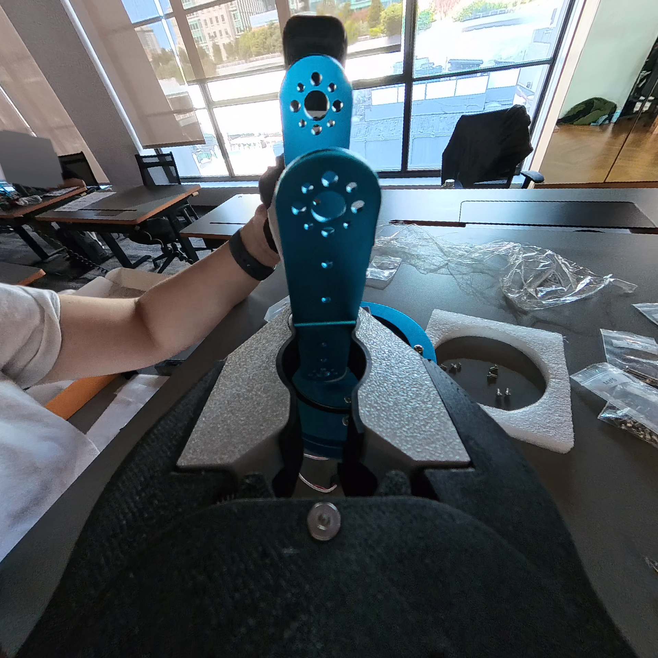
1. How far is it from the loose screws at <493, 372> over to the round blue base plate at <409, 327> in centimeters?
11.2 cm
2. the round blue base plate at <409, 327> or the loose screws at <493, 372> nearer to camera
The round blue base plate
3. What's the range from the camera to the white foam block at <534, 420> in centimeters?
20.6 cm
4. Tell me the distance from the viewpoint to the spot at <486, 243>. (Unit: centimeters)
41.5 cm
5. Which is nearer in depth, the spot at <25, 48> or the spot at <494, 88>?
The spot at <494, 88>
